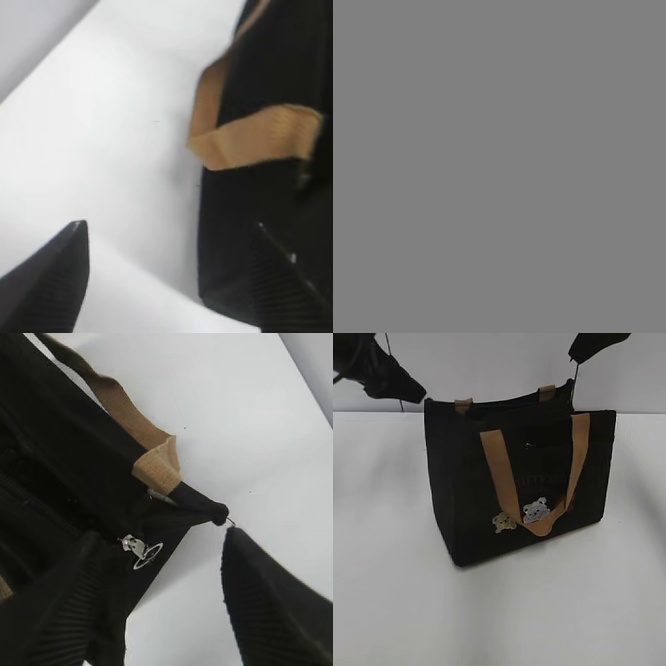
Checking: how far is the spot at 137,153 from my camera right now? Roughly is fine.
327 millimetres

the depth at the spot at 63,200? Roughly is fine.
289 millimetres

From this vantage point, how far off is the spot at 70,212? Roughly is fine.
285 millimetres

Please identify which of the spot at 141,47 and the spot at 74,217 is nearest the camera.
The spot at 74,217

Say the depth of the spot at 63,310. Roughly is fine.
95 millimetres

More than 200 millimetres between the camera and the spot at 81,69? True or false?
True

Calculate the distance from the spot at 63,200 to the spot at 74,217. Roughly is fine.
18 millimetres

Quick check: how far is the spot at 141,47 from the spot at 63,310? Roughly is fine.
352 millimetres

